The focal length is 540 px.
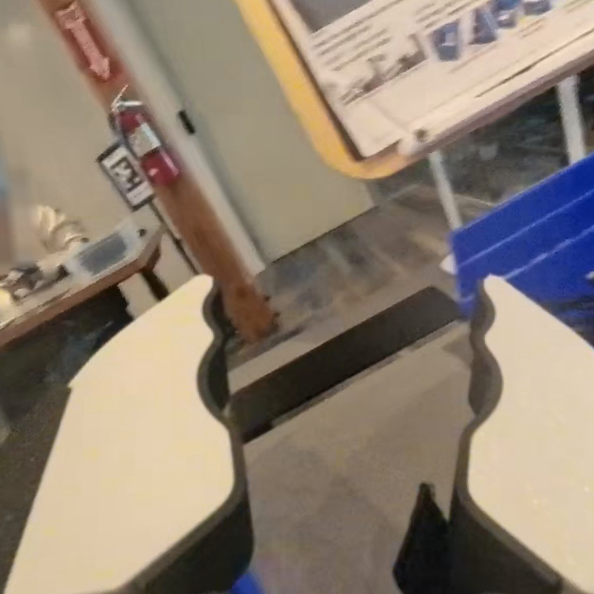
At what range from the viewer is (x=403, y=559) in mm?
208

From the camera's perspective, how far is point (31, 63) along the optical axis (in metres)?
3.525

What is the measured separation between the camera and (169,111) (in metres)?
3.650

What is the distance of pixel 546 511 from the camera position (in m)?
0.066

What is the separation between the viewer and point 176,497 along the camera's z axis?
0.240 feet

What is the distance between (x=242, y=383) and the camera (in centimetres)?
60.3

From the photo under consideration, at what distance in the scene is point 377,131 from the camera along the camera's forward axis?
1.471 ft

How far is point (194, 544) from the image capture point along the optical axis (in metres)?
0.067

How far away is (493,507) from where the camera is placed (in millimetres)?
68
